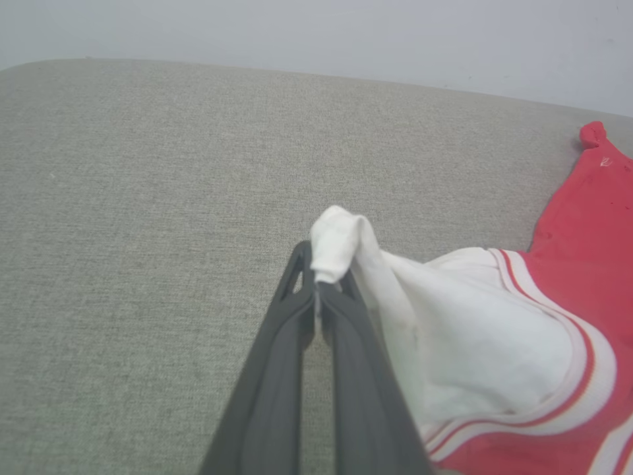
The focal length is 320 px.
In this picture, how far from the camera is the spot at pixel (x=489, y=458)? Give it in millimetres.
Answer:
131
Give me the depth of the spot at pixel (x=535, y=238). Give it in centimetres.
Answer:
22.1
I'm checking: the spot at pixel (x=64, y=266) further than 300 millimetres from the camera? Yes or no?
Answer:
no
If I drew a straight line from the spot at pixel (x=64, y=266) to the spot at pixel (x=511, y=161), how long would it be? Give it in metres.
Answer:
0.346
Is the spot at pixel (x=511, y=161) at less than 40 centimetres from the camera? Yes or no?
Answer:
yes
